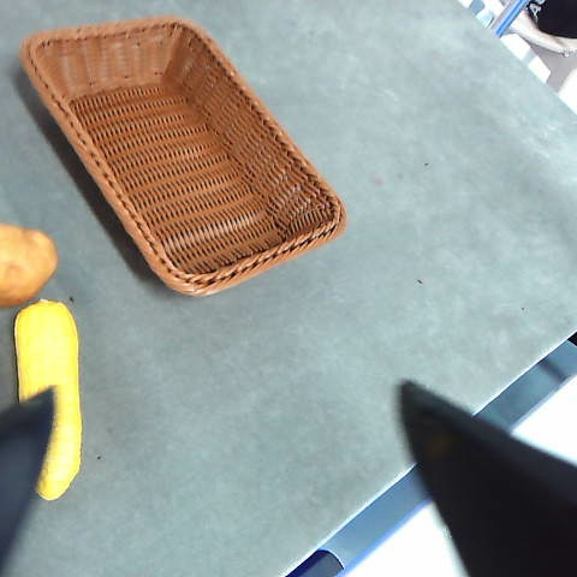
### what is distance of the yellow corn cob to the camera
[centimetres] Leave out the unit.
37.6

### Is the basket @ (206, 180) rightward of where the gripper currently is?
no

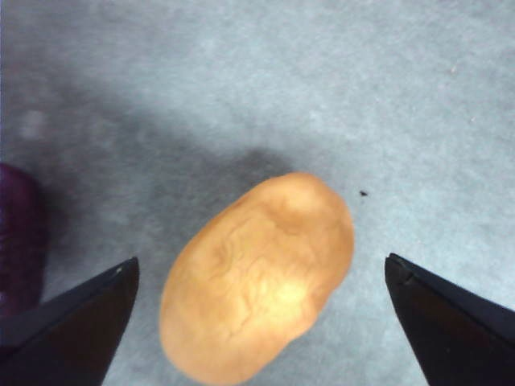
### what is distance of the potato @ (251, 281) to the camera
[centimetres] Leave out the unit.
13.4

### Is the eggplant rightward of where the gripper currently is?
no

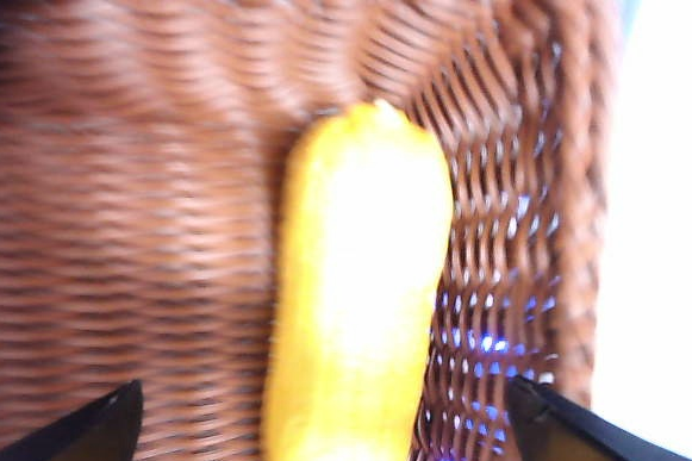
### what is distance of the wicker basket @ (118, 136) to the camera
[centimetres] Leave out the unit.
19.2

### Is the wicker basket rightward of where the gripper currently is?
no

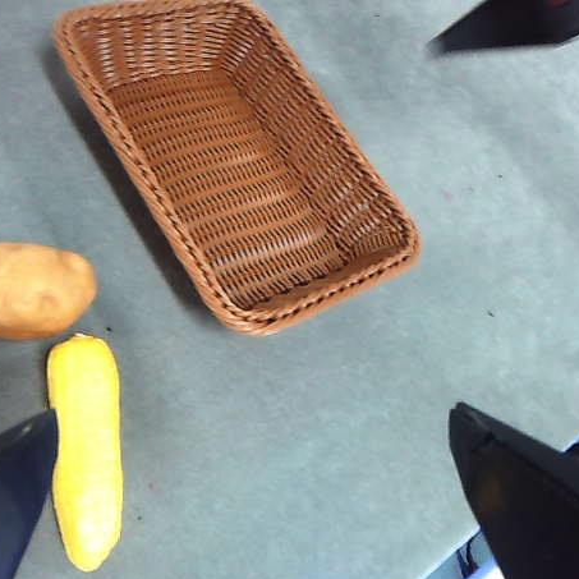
### what is distance of the yellow corn cob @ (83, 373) to the camera
[centimetres] Leave out the unit.
34.8

### Is the potato @ (7, 290) rightward of where the gripper currently is?
no

